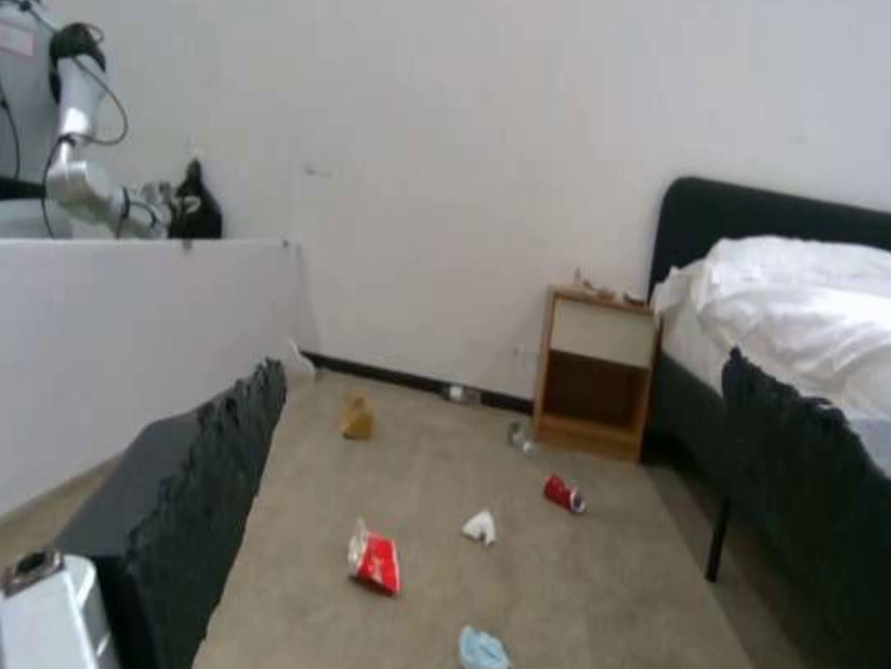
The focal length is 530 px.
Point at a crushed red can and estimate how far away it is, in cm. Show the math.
Pixel: (370, 554)
Endpoints: (349, 545), (399, 570)
Size in the image = √((399 − 349)² + (570 − 545)²) = 56 px
Real size ≈ 11.2 cm
Distance = focal length × real size / size in the image = 530 × 11.2 / 56 = 106.0 cm
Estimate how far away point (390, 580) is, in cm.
105.5
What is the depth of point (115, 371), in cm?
126.8
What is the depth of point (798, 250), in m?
1.839
